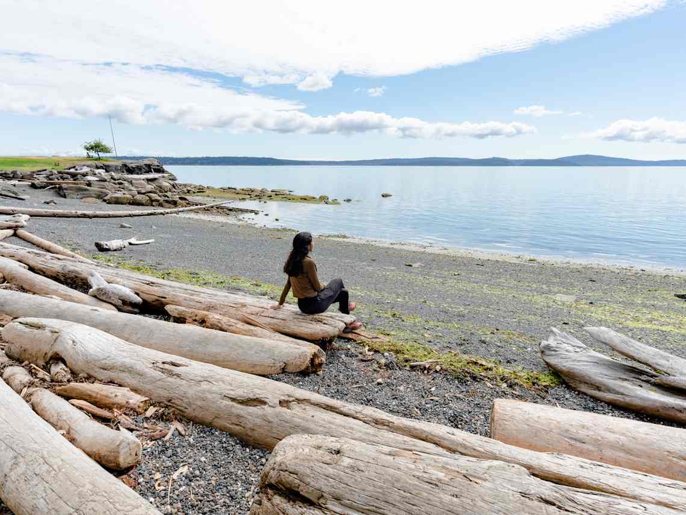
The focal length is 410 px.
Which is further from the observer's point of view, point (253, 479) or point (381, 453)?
point (253, 479)

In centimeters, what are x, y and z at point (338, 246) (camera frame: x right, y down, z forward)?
(-30, -73, 2597)

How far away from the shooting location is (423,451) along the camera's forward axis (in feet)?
11.8

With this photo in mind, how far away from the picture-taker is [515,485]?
277cm

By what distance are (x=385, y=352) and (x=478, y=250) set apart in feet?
75.1

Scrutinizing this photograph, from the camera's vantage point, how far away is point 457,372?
269 inches

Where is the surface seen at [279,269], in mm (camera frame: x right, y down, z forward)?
(-2558, 489, 16510)

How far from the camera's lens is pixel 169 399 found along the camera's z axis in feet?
16.0

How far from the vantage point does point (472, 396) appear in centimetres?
615

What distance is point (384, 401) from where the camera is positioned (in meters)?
5.89

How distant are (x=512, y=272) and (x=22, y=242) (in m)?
20.3

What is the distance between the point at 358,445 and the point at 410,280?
44.8 feet

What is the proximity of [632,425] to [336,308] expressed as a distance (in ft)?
26.4

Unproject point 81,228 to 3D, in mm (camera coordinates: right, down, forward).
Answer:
(-13278, -1471, 20851)

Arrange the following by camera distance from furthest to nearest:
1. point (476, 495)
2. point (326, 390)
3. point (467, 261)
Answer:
point (467, 261) > point (326, 390) > point (476, 495)

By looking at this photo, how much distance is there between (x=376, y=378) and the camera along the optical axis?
6542mm

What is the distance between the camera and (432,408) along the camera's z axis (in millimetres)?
5757

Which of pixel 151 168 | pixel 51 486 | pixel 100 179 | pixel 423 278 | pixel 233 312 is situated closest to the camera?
pixel 51 486

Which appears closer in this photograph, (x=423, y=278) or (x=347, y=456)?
(x=347, y=456)

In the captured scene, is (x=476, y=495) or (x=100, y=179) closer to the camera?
(x=476, y=495)

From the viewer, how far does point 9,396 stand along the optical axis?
14.0 feet

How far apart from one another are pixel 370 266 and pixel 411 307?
24.4ft

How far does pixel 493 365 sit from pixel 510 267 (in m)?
15.5
